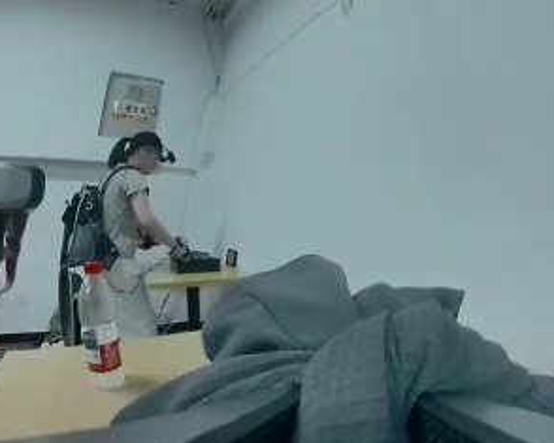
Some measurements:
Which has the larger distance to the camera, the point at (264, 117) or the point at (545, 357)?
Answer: The point at (264, 117).
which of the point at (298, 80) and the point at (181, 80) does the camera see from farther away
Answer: The point at (181, 80).
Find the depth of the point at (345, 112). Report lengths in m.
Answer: 1.1 meters.
